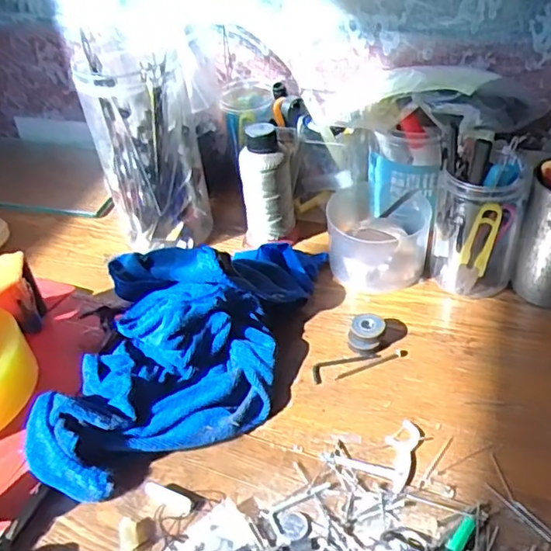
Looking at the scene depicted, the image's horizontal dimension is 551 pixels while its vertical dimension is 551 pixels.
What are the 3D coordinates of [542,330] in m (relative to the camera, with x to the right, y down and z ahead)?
(0.227, 0.046, 0.498)

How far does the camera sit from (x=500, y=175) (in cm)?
48.5

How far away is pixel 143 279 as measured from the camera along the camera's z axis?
492 millimetres

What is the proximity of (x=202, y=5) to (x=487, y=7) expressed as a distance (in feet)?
0.982

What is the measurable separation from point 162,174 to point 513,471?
40.5 cm

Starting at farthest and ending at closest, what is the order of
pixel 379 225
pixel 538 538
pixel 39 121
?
pixel 39 121, pixel 379 225, pixel 538 538

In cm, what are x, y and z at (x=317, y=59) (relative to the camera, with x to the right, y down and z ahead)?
(4.5, -23.6, 64.1)

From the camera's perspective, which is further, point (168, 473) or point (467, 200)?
point (467, 200)

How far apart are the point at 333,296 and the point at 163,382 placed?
0.186 meters

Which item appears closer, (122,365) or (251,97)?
(122,365)

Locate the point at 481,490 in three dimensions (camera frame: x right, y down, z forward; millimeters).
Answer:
(137, 143, 390)

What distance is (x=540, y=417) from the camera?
0.428 m

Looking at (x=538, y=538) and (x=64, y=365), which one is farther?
(x=64, y=365)

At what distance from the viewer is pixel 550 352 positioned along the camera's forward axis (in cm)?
47.5

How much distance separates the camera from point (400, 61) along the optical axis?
607 millimetres

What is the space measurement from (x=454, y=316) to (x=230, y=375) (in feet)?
0.685

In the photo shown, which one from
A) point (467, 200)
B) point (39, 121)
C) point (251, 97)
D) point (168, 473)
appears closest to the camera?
point (168, 473)

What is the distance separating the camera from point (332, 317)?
533 mm

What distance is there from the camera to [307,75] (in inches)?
25.63

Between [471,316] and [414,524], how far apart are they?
209 mm

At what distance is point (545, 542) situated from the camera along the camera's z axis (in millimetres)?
357

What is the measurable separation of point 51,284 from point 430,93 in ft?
1.280

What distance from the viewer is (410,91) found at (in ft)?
1.597
